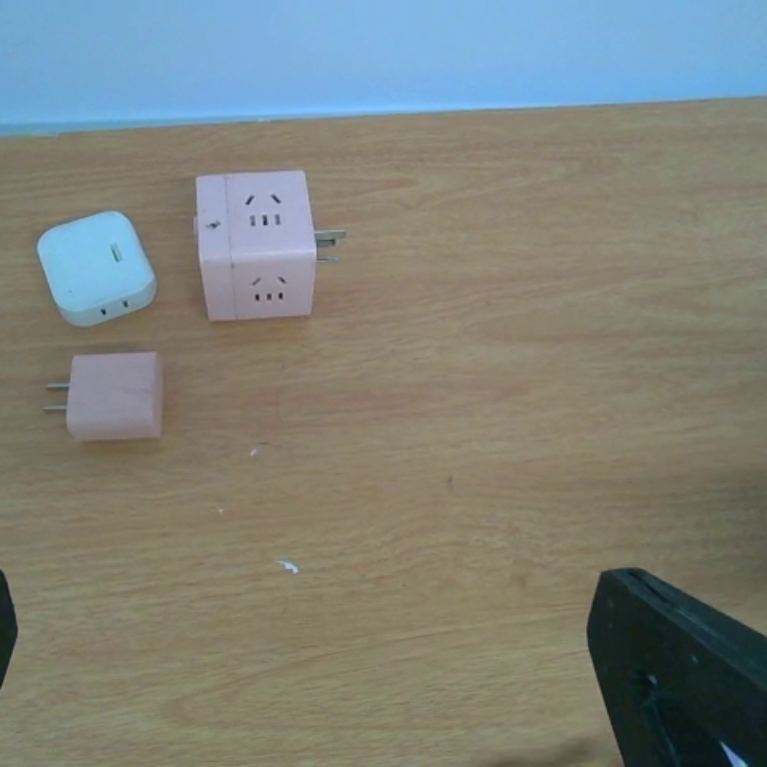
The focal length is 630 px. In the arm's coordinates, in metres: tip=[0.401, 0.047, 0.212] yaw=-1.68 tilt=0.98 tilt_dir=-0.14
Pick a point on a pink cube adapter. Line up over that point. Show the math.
Pink cube adapter: pixel (253, 245)
Where the gripper would land: (282, 690)
Offset right in the picture ≈ -0.021 m
Offset up in the picture ≈ 0.196 m
Picture right, in the arm's axes = (cos(yaw), sin(yaw)) = (cos(-1.68), sin(-1.68)) = (-0.109, -0.994)
Picture up, in the arm's axes = (-sin(yaw), cos(yaw)) = (0.994, -0.109)
Move = offset right × picture right + offset up × picture up = -0.021 × (-0.109, -0.994) + 0.196 × (0.994, -0.109) = (0.197, 0.000) m
Goal = tip + move = (0.401, 0.047) + (0.197, 0.000) = (0.598, 0.047) m
Length of the move = √(0.197² + 0.000²) = 0.197 m
Lined up before moving (within 0.02 m)? 0.197 ≥ 0.02, so no
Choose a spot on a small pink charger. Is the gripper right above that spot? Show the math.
Small pink charger: pixel (112, 395)
Where the gripper would land: (282, 690)
Offset right in the picture ≈ -0.087 m
Offset up in the picture ≈ 0.126 m
Picture right, in the arm's axes = (cos(yaw), sin(yaw)) = (cos(-1.68), sin(-1.68)) = (-0.109, -0.994)
Picture up, in the arm's axes = (-sin(yaw), cos(yaw)) = (0.994, -0.109)
Move = offset right × picture right + offset up × picture up = -0.087 × (-0.109, -0.994) + 0.126 × (0.994, -0.109) = (0.135, 0.073) m
Goal = tip + move = (0.401, 0.047) + (0.135, 0.073) = (0.536, 0.120) m
Length of the move = √(0.135² + 0.073²) = 0.153 m
Lined up (within 0.02 m)? 0.153 ≥ 0.02, so no
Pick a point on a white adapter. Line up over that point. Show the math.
White adapter: pixel (96, 269)
Where the gripper would land: (282, 690)
Offset right in the picture ≈ -0.113 m
Offset up in the picture ≈ 0.212 m
Picture right, in the arm's axes = (cos(yaw), sin(yaw)) = (cos(-1.68), sin(-1.68)) = (-0.109, -0.994)
Picture up, in the arm's axes = (-sin(yaw), cos(yaw)) = (0.994, -0.109)
Move = offset right × picture right + offset up × picture up = -0.113 × (-0.109, -0.994) + 0.212 × (0.994, -0.109) = (0.223, 0.089) m
Goal = tip + move = (0.401, 0.047) + (0.223, 0.089) = (0.624, 0.136) m
Length of the move = √(0.223² + 0.089²) = 0.240 m
Lined up before moving (within 0.02 m)? 0.240 ≥ 0.02, so no
